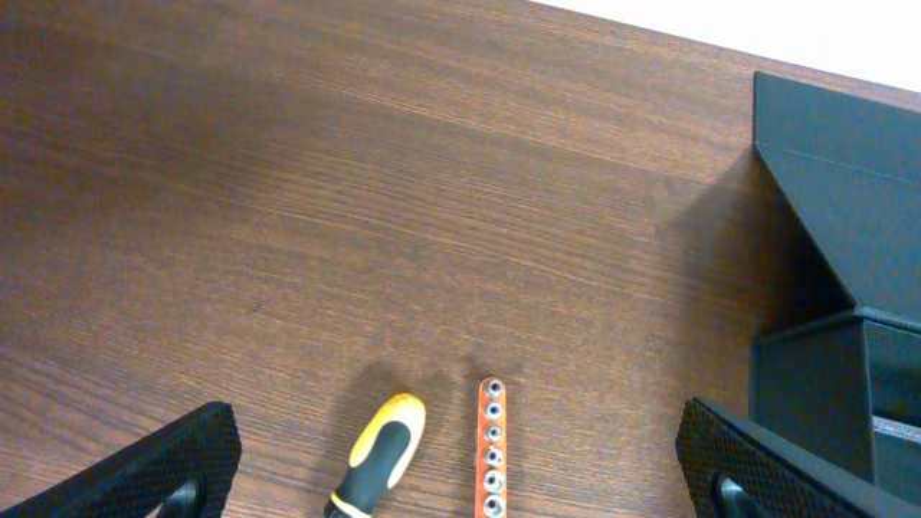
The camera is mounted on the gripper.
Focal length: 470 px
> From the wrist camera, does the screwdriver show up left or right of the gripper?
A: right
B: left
B
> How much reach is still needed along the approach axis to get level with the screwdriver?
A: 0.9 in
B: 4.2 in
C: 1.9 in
B
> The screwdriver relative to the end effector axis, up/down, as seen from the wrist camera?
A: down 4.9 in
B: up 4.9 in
A
